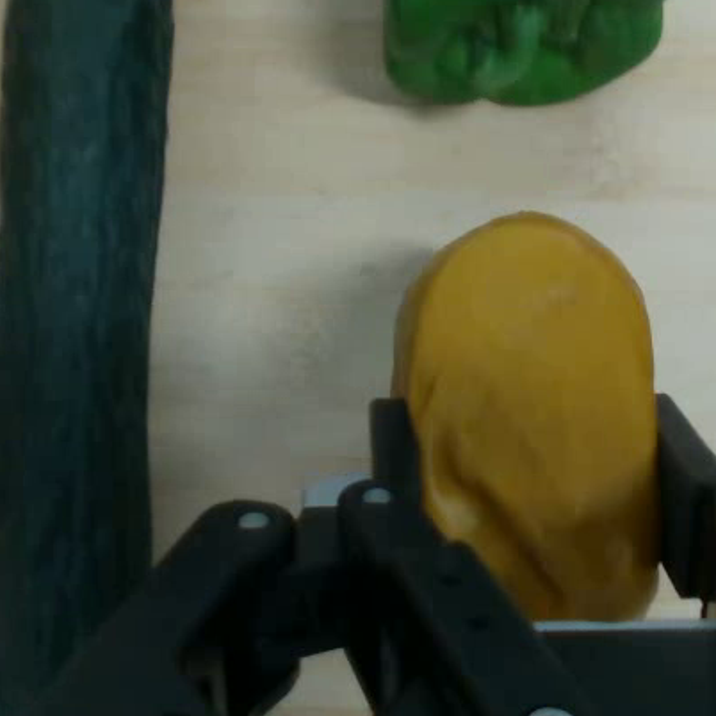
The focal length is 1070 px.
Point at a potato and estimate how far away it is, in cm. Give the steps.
Position in the image: (535, 405)
Endpoints: (412, 418), (656, 414)
Size in the image = √((656 − 412)² + (418 − 414)²) = 244 px
Physical size ≈ 3.9 cm
Depth = focal length × physical size ÷ size in the image = 1070 × 3.9 ÷ 244 = 17.1 cm
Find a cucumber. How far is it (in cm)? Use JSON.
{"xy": [81, 316], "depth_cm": 23.4}
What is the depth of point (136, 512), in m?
0.24
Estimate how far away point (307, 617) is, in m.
0.14
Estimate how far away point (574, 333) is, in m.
0.18
